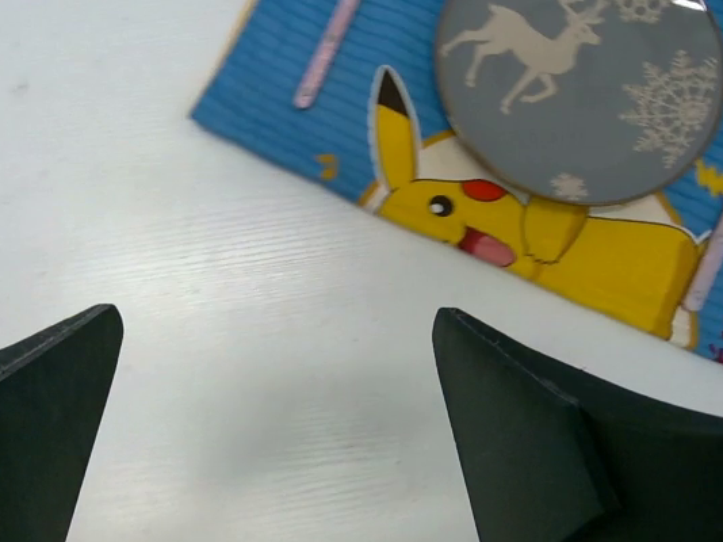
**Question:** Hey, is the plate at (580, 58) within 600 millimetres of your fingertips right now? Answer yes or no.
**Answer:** yes

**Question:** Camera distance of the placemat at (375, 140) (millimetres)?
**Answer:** 392 millimetres

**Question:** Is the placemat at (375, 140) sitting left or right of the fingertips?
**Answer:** right

